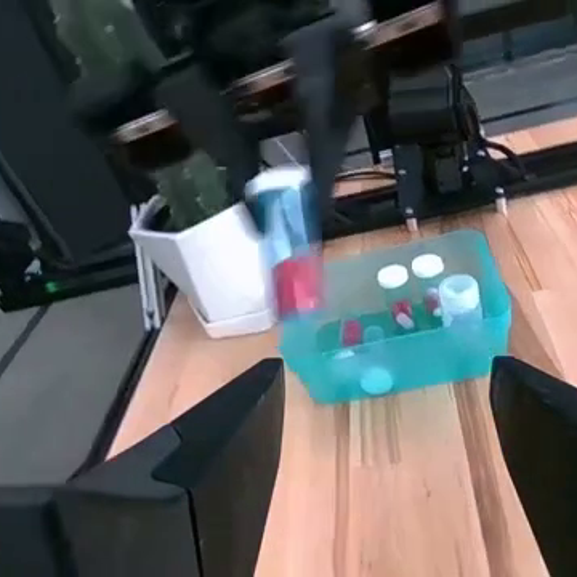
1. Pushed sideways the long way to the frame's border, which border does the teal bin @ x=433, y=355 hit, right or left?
Left.
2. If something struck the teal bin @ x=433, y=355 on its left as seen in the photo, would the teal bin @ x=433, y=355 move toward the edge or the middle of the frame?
The edge.
